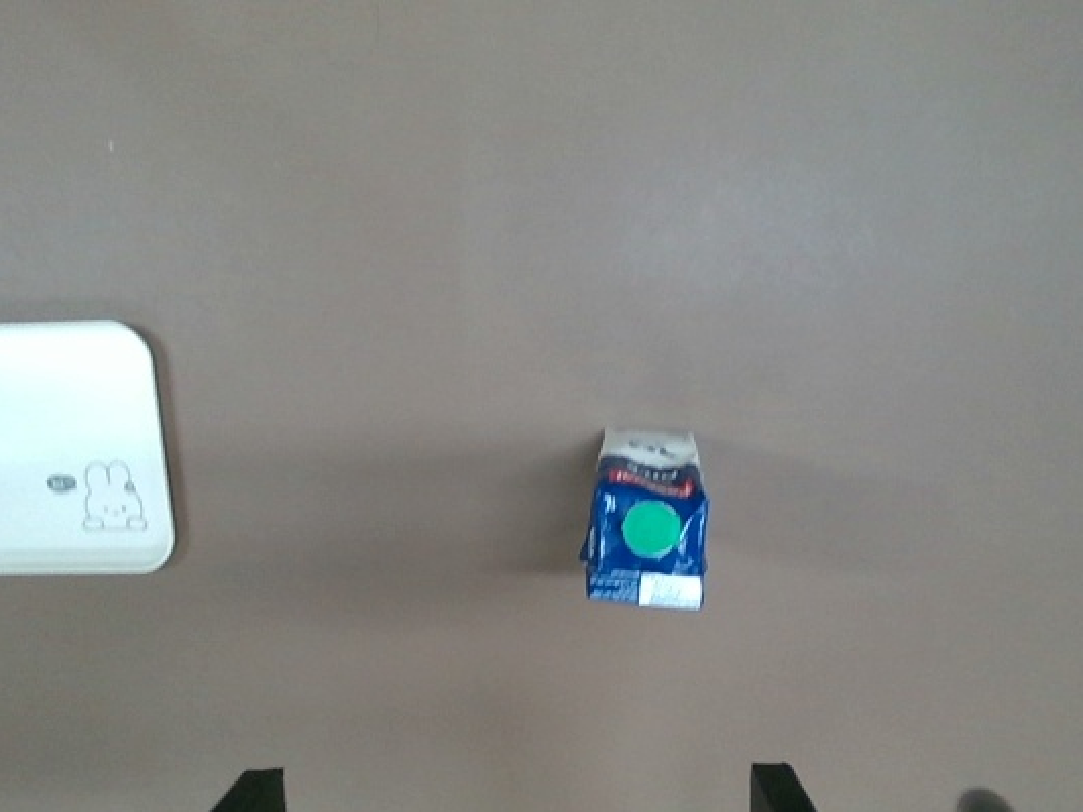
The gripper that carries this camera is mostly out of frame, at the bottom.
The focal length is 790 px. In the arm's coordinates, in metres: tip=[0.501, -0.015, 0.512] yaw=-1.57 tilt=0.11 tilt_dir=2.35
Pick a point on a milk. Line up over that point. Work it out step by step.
Milk: at (648, 544)
Where the gripper would land: (595, 468)
Offset right in the picture ~ 0.035 m
Offset up in the picture ~ -0.034 m
Picture right, in the arm's axes = (cos(yaw), sin(yaw)) = (cos(-1.57), sin(-1.57)) = (0.001, -1.000)
Picture up, in the arm's axes = (-sin(yaw), cos(yaw)) = (1.000, 0.001)
Move = offset right * picture right + offset up * picture up = 0.035 * (0.001, -1.000) + (-0.034) * (1.000, 0.001) = (-0.034, -0.035) m
Target = tip + move = (0.501, -0.015) + (-0.034, -0.035) = (0.467, -0.050) m
Distance to move = sqrt((-0.034)**2 + (-0.035)**2) = 0.049 m
Already lined up (within 0.02 m)? 0.049 >= 0.02, so no
